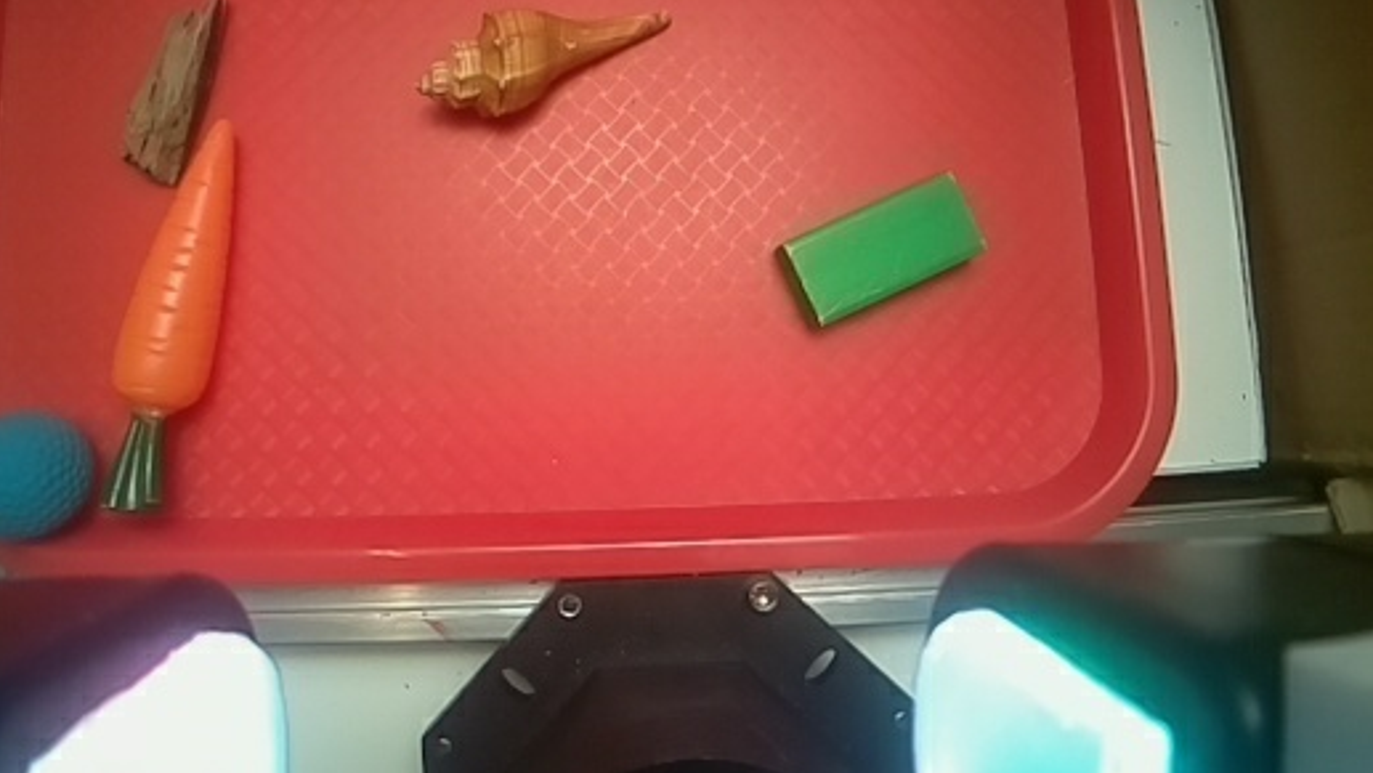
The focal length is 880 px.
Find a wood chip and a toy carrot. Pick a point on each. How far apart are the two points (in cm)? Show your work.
Wood chip: at (176, 88), depth ≈ 31.6 cm
Toy carrot: at (176, 296), depth ≈ 30.0 cm
Gap in the image plane ≈ 7.6 cm
Depth gap = 31.6 - 30.0 = 1.6 cm
Total distance = √(gap in the image plane² + depth gap²) = √(7.6² + 1.6²) = 7.8 cm
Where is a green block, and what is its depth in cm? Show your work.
Pixel: (885, 251)
Opposite edges: (792, 291), (971, 210)
Size in the image = √((971 - 792)² + (291 - 210)²) = 196 px
Real size ≈ 7.1 cm
Depth = focal length · real size / size in the image = 880 · 7.1 / 196 = 31.9 cm
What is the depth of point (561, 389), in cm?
31.3
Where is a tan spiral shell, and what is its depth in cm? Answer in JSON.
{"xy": [519, 62], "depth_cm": 30.8}
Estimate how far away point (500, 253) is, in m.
0.318
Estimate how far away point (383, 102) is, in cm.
32.3
